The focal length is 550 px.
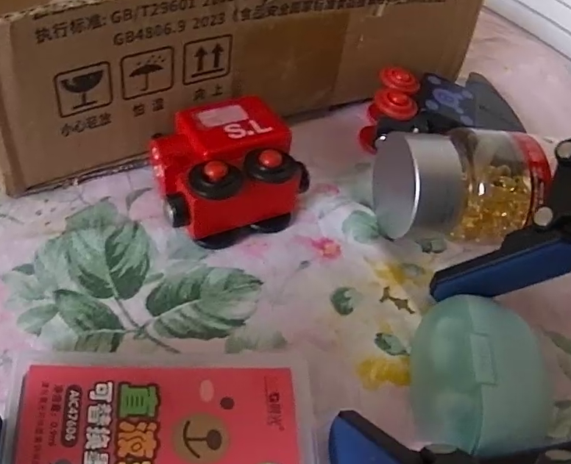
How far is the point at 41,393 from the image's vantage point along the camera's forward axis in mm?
137

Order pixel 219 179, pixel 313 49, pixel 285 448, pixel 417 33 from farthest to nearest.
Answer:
1. pixel 417 33
2. pixel 313 49
3. pixel 219 179
4. pixel 285 448

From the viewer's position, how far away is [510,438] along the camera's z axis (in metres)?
0.141

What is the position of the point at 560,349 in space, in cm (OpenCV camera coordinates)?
(10.9, 4.1, 19.1)

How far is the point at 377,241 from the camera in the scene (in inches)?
8.21

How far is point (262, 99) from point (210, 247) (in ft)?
0.240

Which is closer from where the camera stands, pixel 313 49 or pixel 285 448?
pixel 285 448

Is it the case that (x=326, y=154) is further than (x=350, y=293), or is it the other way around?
(x=326, y=154)

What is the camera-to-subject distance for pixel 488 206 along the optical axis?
19.0 cm

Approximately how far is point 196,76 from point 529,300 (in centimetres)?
15.6

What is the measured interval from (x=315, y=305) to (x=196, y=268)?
0.140 ft

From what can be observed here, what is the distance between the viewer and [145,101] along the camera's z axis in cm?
19.5

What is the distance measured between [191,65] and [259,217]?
62 millimetres

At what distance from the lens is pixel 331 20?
0.216 meters

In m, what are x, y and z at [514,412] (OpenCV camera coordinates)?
(0.069, 0.049, 0.145)

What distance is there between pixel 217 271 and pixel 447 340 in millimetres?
80

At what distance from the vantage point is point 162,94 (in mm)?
197

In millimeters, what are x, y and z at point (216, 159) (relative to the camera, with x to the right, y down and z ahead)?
(-23, -25, 188)

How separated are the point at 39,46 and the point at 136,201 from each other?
70 millimetres

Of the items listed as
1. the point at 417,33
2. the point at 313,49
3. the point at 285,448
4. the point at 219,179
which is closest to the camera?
the point at 285,448

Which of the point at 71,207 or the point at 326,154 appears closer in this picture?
the point at 71,207

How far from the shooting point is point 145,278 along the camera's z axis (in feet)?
0.590

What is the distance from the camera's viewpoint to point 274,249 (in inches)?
7.75
